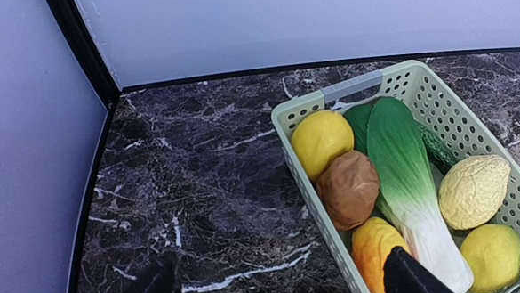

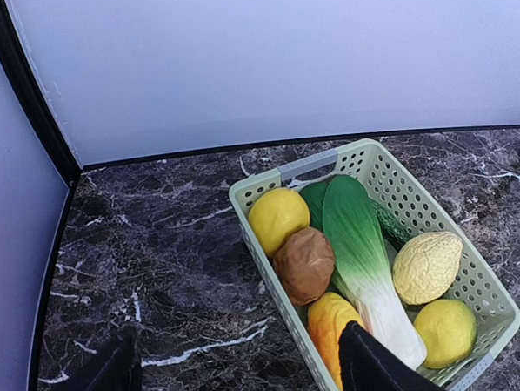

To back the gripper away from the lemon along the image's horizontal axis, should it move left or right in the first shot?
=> left
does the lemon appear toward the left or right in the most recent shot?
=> right
